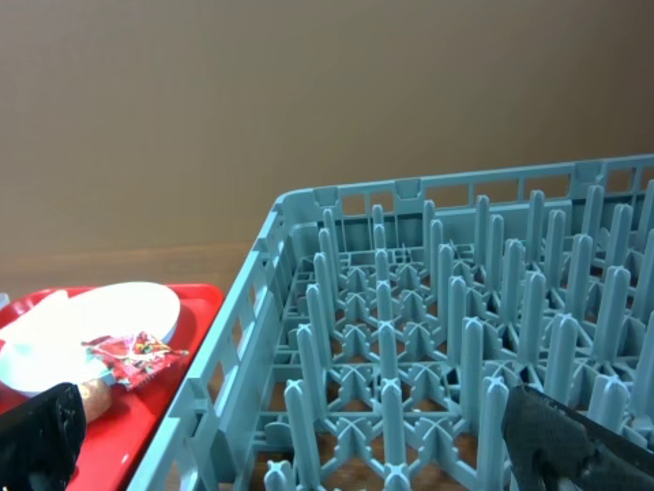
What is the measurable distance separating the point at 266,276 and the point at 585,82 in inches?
17.24

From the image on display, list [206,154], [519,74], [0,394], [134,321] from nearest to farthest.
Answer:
[0,394] < [134,321] < [519,74] < [206,154]

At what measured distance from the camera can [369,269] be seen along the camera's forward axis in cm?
51.7

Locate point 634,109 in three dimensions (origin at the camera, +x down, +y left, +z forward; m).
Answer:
(-0.160, -0.360, 0.544)

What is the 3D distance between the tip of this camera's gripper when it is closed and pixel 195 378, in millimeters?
169

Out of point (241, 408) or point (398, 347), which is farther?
point (398, 347)

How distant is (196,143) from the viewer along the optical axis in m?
0.612

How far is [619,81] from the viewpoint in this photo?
531 mm

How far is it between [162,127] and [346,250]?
1.023 ft

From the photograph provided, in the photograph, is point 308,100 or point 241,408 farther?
point 308,100

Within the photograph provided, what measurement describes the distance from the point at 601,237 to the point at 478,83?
0.732 ft

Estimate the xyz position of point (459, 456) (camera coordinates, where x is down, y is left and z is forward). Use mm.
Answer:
(134, -84, 286)

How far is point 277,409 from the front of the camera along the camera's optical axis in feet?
1.133

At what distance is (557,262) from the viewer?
42.8 centimetres

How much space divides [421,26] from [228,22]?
235mm

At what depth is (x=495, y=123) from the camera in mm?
564

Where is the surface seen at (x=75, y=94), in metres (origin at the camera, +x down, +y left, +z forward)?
(-0.214, 0.356, 0.597)

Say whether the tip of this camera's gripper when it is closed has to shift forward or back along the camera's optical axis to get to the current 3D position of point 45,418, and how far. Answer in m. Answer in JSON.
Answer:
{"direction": "back", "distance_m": 0.018}

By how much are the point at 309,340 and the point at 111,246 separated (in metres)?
0.532

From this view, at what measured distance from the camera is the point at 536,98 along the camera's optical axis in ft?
1.793

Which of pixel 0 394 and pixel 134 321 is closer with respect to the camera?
pixel 0 394

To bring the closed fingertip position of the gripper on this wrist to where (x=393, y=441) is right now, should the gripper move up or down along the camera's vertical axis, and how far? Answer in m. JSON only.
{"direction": "down", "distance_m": 0.091}

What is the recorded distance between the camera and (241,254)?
0.621 metres

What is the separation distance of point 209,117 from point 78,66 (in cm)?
19.5

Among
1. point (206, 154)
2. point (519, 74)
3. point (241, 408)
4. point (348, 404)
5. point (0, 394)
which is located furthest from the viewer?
point (206, 154)

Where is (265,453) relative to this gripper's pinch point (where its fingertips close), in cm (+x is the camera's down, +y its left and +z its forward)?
(11.1, 3.6, 21.3)

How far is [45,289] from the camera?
1.959 feet
